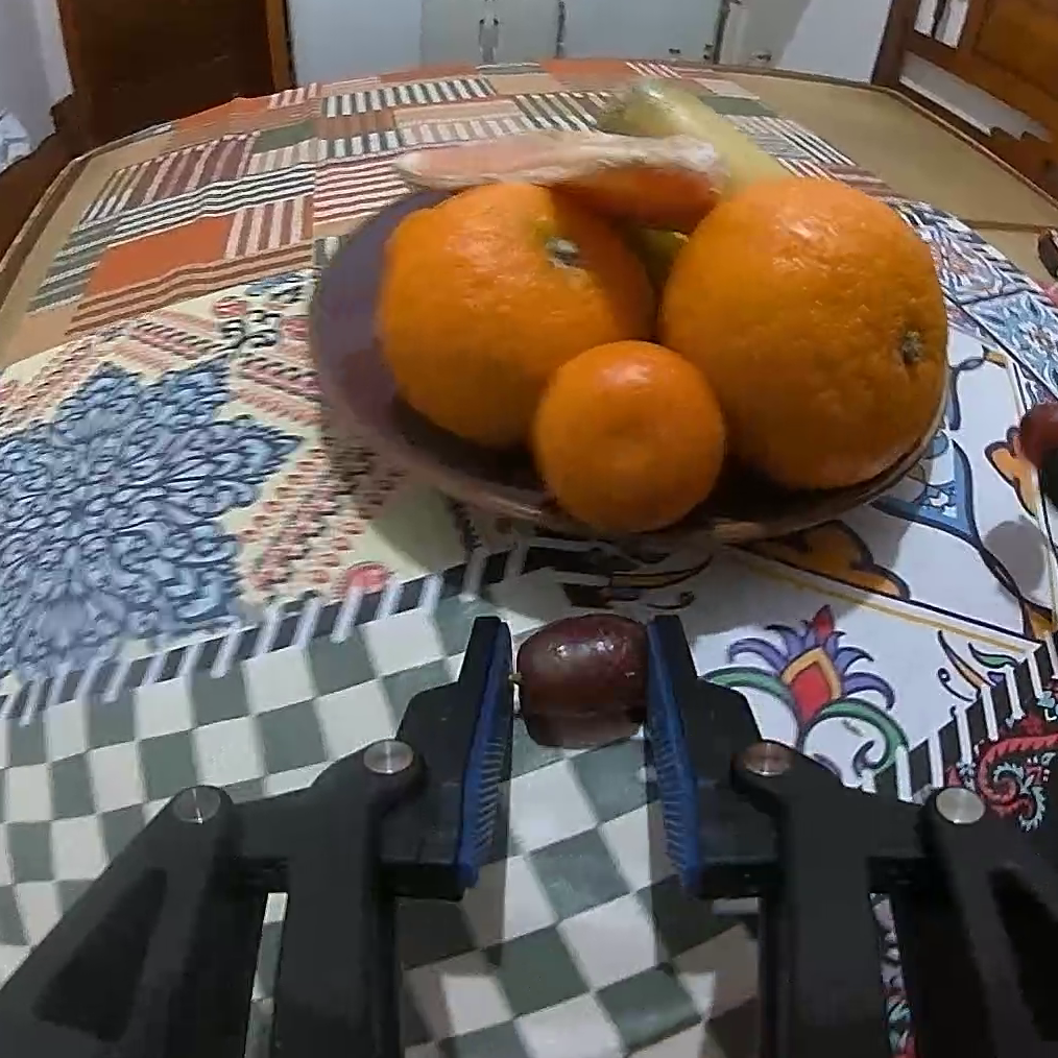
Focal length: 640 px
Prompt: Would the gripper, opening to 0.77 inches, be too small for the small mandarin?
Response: yes

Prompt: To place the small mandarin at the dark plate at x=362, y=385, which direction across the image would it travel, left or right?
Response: left

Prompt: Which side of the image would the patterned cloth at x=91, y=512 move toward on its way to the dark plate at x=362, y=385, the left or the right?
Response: right

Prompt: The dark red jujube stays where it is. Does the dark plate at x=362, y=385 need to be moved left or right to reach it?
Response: right

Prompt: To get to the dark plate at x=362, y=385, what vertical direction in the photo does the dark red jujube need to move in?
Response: up

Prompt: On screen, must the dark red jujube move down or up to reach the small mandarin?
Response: up

